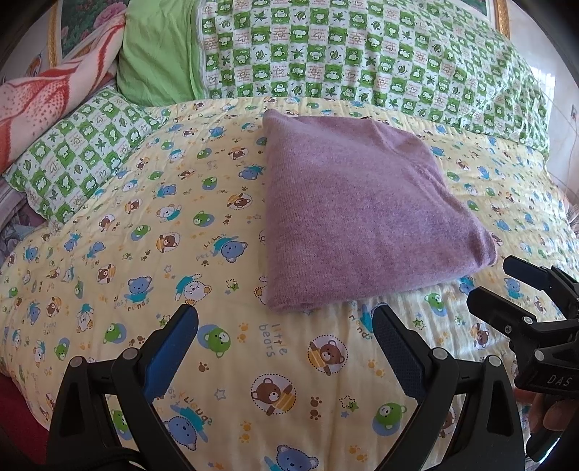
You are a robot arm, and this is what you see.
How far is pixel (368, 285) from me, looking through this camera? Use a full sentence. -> Pixel (368, 285) appears at a camera distance of 6.1 inches.
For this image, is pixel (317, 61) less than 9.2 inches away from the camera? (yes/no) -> No.
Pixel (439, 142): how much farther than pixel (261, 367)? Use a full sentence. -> Along the optical axis, pixel (439, 142) lies beyond pixel (261, 367) by 8.9 inches.
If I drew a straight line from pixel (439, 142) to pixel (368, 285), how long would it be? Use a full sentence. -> A string stretched from pixel (439, 142) to pixel (368, 285) would measure 17.1 inches.
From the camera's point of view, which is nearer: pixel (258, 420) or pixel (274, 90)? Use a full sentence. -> Depth-wise, of pixel (258, 420) and pixel (274, 90), the nearer is pixel (258, 420).
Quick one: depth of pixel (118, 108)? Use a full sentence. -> The camera sees pixel (118, 108) at a depth of 12.7 inches.
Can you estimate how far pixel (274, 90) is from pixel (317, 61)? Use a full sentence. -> The actual distance between pixel (317, 61) and pixel (274, 90) is close to 4.9 inches.
